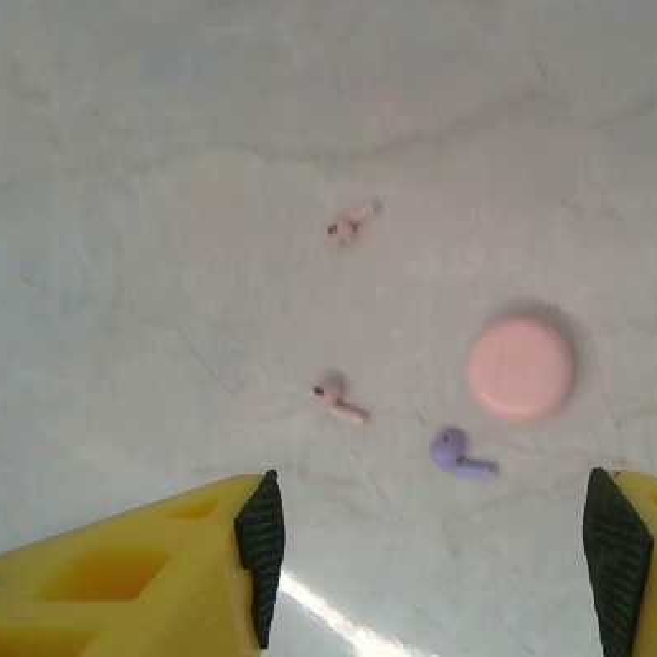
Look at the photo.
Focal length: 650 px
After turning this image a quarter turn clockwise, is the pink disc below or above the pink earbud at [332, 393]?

below

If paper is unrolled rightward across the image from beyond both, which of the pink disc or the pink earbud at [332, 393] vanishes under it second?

the pink disc

